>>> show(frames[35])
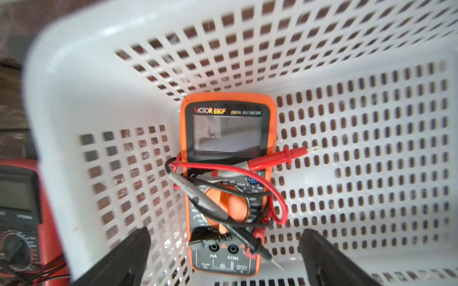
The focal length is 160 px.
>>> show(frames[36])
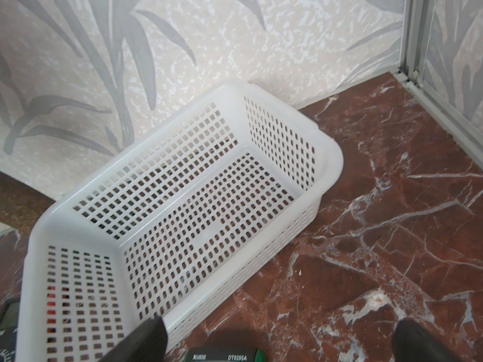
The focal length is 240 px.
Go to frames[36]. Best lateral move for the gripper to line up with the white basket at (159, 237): left.
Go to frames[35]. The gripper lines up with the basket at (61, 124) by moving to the left.
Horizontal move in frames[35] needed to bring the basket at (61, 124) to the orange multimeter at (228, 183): right.
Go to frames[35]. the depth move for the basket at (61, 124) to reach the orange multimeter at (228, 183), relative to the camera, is farther
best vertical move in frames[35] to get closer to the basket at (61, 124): up
